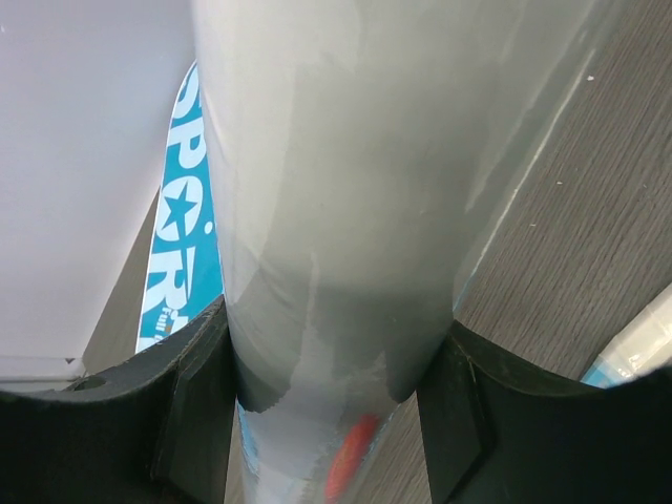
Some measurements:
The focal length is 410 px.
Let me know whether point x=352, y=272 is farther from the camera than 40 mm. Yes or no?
Yes
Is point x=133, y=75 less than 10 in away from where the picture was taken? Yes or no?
No
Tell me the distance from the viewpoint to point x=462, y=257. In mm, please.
78 mm
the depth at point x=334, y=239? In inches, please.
2.8 in
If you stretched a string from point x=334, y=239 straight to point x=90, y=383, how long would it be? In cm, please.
5.0 cm
